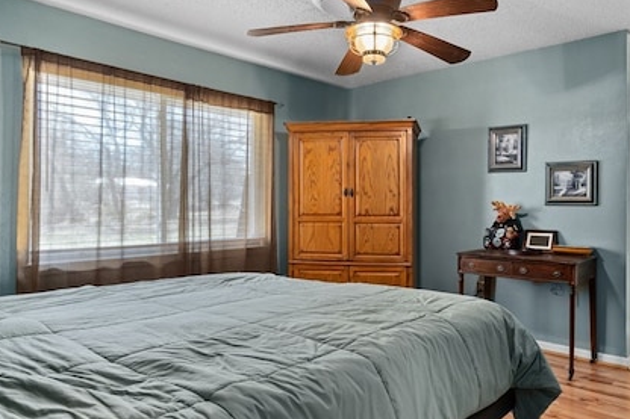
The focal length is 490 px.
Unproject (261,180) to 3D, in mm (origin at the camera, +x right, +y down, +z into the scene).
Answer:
(-443, -249, 4260)

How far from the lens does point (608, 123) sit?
132 inches

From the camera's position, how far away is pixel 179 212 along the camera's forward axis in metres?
3.74

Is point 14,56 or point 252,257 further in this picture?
point 252,257

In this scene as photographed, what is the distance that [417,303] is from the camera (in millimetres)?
1997

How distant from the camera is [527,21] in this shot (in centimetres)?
316

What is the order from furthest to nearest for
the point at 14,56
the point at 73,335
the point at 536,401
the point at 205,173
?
1. the point at 205,173
2. the point at 14,56
3. the point at 536,401
4. the point at 73,335

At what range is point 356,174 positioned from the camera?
4141 mm

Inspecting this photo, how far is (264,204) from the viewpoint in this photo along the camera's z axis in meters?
4.27

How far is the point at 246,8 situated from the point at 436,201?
7.76 feet

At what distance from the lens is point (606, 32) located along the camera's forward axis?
128 inches

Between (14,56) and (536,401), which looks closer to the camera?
(536,401)

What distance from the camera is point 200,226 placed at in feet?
12.6

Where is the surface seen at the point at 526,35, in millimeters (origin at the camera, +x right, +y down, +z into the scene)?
(1567, -1293, 3419)

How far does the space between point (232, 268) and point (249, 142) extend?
3.44 ft

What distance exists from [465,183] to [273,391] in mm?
3451

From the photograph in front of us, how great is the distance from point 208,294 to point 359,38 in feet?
4.47

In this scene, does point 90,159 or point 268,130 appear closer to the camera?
point 90,159

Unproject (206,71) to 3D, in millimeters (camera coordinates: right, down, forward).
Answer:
(-839, -1094, 3975)

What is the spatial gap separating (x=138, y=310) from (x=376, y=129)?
8.71 feet

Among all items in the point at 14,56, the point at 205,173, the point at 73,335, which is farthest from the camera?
the point at 205,173

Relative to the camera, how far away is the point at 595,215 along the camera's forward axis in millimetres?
3443

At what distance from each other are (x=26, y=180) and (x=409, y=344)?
8.55ft
